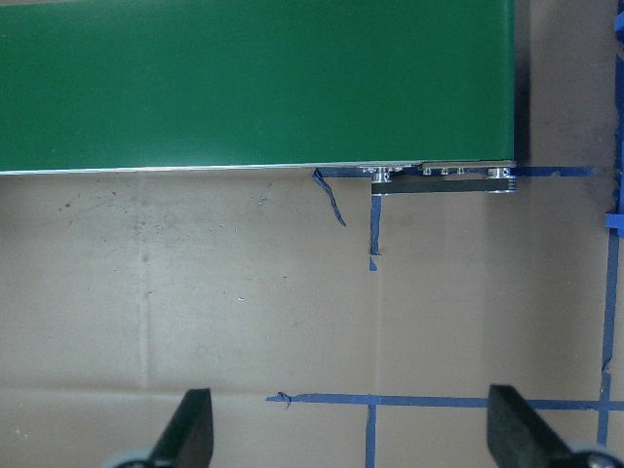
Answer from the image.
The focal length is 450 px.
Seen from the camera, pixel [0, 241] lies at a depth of 495mm.
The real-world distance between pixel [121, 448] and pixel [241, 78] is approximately 418mm.
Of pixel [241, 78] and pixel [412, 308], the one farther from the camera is pixel [412, 308].
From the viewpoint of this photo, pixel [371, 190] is 425mm away.
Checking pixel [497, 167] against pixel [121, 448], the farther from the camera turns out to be pixel [121, 448].
